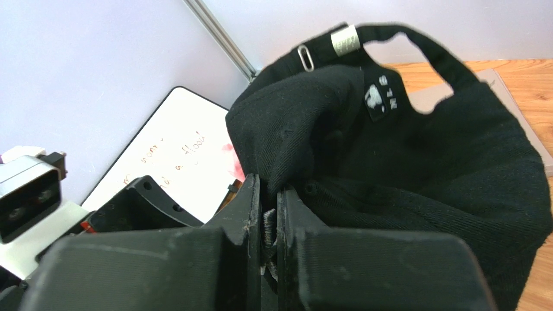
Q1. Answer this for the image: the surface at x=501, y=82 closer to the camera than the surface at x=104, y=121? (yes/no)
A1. yes

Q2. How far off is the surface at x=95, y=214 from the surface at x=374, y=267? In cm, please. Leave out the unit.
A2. 23.2

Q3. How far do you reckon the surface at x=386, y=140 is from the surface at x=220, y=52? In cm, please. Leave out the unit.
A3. 80.7

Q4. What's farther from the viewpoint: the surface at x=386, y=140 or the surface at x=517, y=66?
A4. surface at x=517, y=66

